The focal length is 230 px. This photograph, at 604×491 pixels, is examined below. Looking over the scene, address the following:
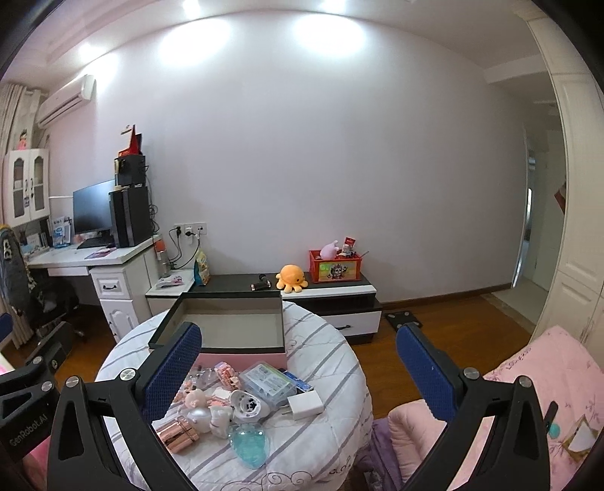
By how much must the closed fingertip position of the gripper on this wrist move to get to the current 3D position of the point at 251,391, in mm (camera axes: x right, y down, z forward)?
(-80, 190, 219)

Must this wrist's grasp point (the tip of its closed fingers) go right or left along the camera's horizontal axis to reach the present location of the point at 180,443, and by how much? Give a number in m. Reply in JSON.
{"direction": "left", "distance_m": 0.165}

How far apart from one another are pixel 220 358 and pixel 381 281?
1.671 m

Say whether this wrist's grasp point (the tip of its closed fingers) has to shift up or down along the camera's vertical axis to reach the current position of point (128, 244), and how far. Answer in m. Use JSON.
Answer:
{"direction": "up", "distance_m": 0.130}

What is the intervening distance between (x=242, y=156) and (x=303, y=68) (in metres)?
0.826

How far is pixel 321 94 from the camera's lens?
1356 millimetres

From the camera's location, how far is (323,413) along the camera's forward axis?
1.032 ft

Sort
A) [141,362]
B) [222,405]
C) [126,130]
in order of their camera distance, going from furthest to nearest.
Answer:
[126,130]
[141,362]
[222,405]

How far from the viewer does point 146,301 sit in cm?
125.8

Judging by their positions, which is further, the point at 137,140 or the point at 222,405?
the point at 137,140

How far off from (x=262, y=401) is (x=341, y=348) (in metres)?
0.223

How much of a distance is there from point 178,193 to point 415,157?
5.966 feet

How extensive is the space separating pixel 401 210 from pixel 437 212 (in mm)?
386

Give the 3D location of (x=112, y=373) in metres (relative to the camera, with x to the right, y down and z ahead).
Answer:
(-0.392, 0.242, 0.329)

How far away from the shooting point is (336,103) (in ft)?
4.546

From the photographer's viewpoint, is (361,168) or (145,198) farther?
(361,168)

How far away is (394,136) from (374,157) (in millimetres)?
263

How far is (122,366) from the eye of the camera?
1.171 feet

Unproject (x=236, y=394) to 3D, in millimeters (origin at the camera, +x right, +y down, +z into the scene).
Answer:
(-94, 207, 305)

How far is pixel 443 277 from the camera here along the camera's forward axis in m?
1.923

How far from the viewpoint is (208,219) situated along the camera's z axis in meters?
1.533

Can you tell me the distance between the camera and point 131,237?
118.0 cm

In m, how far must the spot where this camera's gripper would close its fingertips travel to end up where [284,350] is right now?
0.306

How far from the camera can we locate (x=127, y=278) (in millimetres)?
1067

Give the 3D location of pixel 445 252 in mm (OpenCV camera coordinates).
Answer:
(1359, -63, 1839)

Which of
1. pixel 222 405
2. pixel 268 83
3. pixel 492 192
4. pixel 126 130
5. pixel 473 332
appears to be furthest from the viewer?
pixel 492 192

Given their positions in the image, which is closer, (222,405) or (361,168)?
(222,405)
